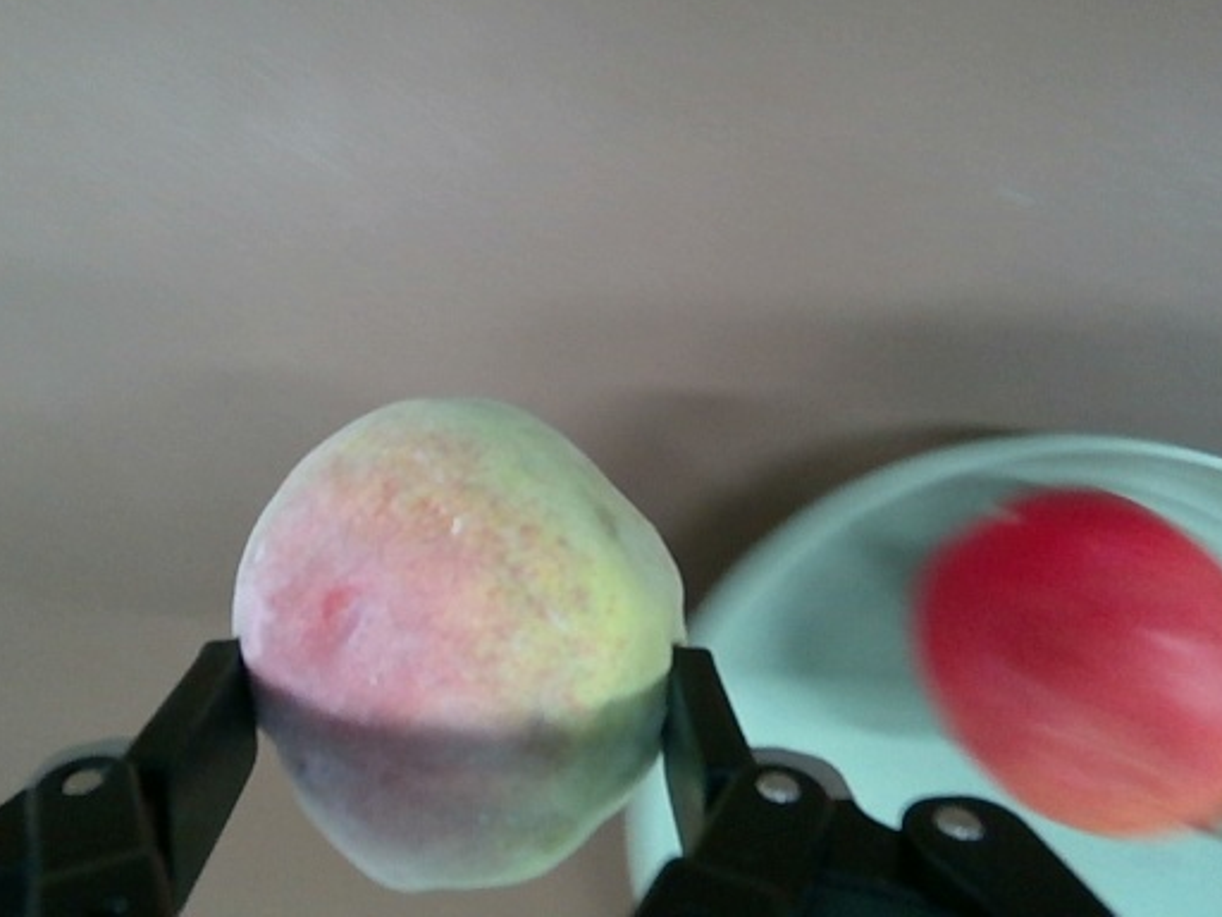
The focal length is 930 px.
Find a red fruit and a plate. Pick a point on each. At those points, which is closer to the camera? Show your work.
Red fruit: pixel (1096, 660), depth ~ 19.6 cm
Plate: pixel (803, 624), depth ~ 26.4 cm
Comparison: 19.6 < 26.4
Answer: red fruit
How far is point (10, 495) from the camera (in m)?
0.308
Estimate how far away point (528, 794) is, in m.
0.135
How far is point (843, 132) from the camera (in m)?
0.261
